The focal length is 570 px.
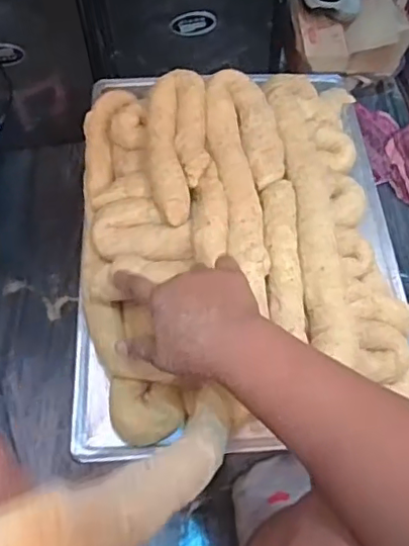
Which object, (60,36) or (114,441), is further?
(60,36)

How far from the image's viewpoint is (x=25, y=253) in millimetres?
941

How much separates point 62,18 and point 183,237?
0.435 meters

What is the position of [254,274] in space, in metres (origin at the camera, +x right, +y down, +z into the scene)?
(0.046, 0.000, 0.525)

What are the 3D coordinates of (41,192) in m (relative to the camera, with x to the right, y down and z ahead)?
(-0.289, -0.145, 1.015)

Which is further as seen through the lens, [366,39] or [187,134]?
[366,39]

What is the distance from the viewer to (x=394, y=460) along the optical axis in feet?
1.020

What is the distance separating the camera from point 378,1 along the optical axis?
94.6 centimetres

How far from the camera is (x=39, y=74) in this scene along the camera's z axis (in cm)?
84.0

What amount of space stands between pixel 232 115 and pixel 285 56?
436 millimetres

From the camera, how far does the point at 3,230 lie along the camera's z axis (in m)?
0.980

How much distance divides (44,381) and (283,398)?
0.594 meters

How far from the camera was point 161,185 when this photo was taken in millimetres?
568

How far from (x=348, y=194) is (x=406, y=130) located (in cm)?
51.8

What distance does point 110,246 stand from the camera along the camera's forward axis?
22.29 inches

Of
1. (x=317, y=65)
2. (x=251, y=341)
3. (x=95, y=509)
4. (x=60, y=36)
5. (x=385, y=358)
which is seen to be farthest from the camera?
(x=317, y=65)

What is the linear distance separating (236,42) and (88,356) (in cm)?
56.0

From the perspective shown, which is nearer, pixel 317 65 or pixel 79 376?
pixel 79 376

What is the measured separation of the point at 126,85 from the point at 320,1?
0.362 meters

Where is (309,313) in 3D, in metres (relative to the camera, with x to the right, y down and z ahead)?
(0.095, 0.035, 0.527)

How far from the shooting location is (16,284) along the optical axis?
90.9 cm

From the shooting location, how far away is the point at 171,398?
1.728ft

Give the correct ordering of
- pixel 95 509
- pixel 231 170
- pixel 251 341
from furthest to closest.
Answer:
1. pixel 231 170
2. pixel 251 341
3. pixel 95 509
